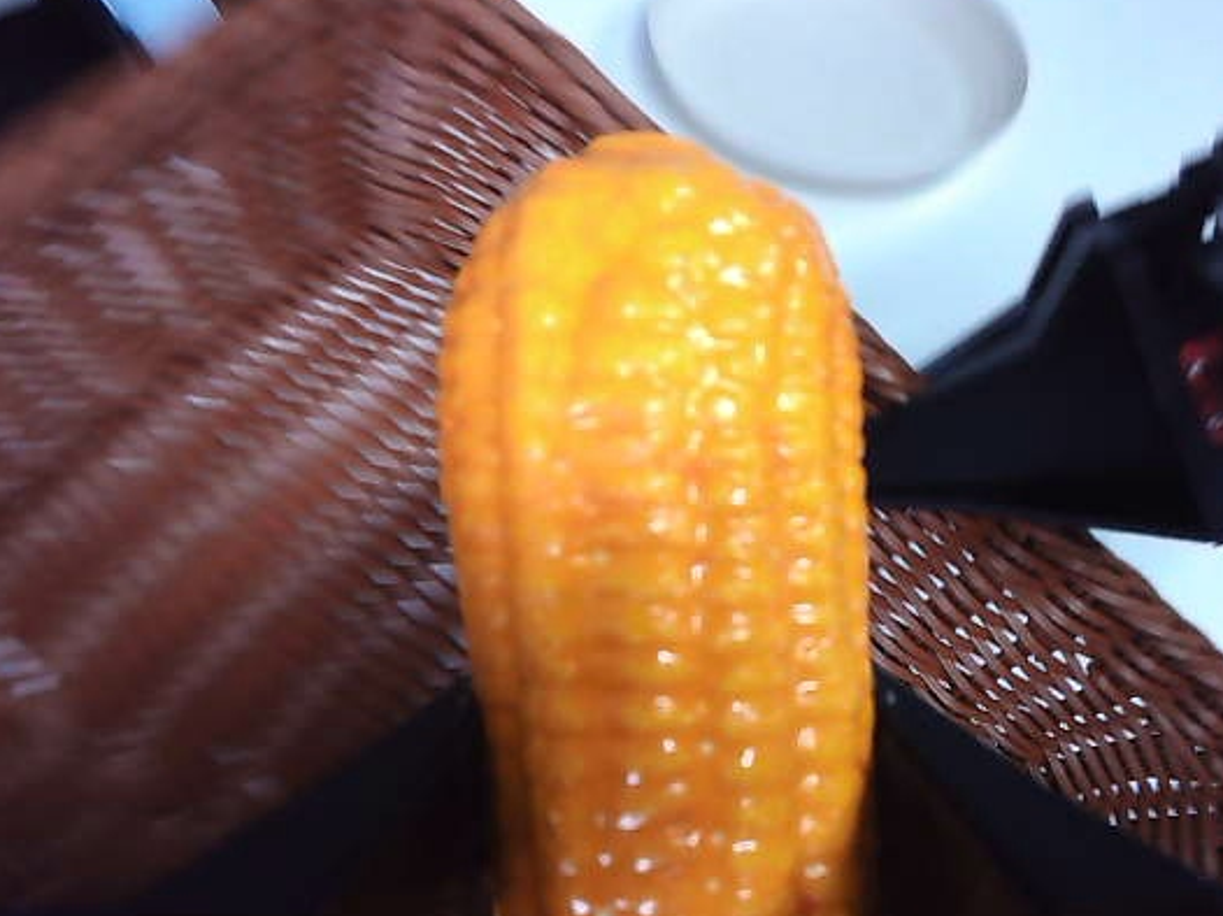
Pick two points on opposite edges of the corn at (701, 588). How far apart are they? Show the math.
True size ~ 4.3 cm
Opposite edges: (462, 599), (868, 582)
Size in pixels = sqrt((868 - 462)**2 + (599 - 582)**2) = 406 px
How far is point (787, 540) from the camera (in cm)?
10.5
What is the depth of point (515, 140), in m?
0.285
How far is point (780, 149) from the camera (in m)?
0.516
